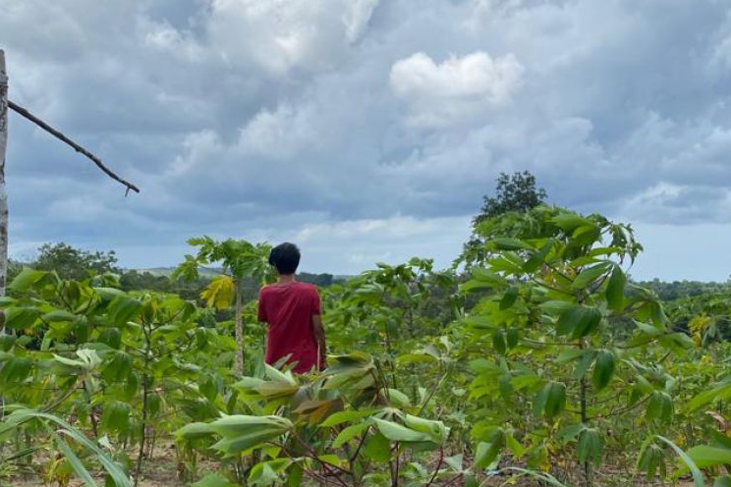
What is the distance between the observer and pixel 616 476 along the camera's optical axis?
550 cm

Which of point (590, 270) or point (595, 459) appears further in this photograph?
point (595, 459)

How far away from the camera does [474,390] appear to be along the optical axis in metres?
3.09

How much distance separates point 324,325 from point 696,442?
9.37 ft

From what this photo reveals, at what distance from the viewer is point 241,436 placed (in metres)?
1.35

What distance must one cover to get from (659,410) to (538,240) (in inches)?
31.1

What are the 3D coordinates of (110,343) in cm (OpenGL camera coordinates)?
(-91, -36, -295)

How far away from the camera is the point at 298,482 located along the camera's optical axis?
180cm

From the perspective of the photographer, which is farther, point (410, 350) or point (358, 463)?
point (410, 350)

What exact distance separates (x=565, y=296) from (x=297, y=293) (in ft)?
6.89

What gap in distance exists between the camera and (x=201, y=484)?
158 cm

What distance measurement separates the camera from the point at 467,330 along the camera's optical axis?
330cm

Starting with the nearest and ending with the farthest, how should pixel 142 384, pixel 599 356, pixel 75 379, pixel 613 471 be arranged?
pixel 75 379 → pixel 599 356 → pixel 142 384 → pixel 613 471

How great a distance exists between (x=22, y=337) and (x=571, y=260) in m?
2.23

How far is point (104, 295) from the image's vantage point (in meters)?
2.71

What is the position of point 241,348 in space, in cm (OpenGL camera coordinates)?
(-75, -64, -499)

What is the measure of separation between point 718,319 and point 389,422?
28.1 feet

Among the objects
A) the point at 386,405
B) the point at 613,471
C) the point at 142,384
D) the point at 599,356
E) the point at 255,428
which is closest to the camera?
the point at 255,428

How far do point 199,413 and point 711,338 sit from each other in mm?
7555

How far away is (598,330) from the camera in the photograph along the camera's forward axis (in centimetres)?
305

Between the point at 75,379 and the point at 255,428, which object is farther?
the point at 75,379

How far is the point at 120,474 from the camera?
1251mm

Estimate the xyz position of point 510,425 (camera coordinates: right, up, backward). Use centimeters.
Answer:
(81, -102, -450)
